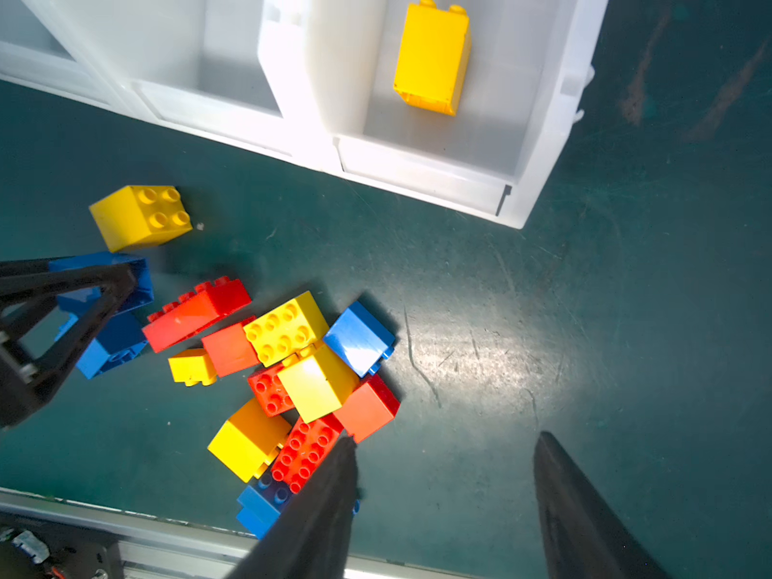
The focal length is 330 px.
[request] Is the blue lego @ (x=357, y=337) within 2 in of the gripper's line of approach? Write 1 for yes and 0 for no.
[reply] 0
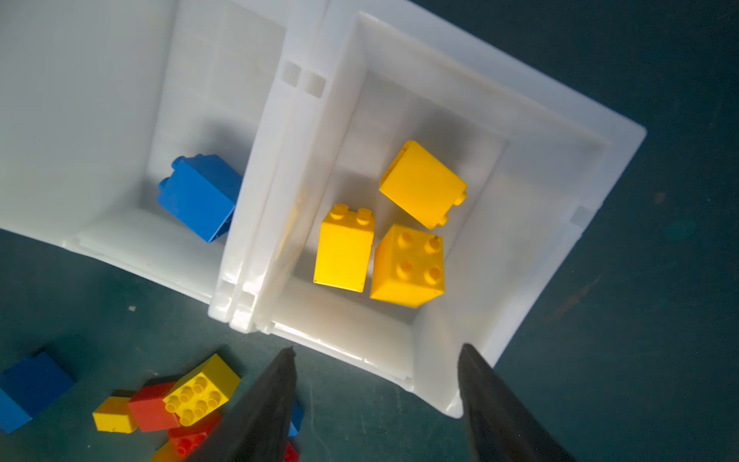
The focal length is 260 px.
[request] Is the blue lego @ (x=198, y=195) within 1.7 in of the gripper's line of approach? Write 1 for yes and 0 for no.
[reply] 0
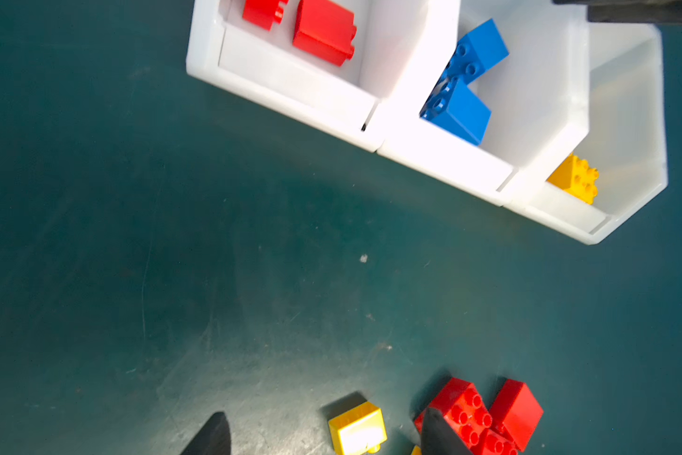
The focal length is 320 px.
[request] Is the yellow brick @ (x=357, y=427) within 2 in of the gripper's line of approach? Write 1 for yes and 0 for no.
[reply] 0
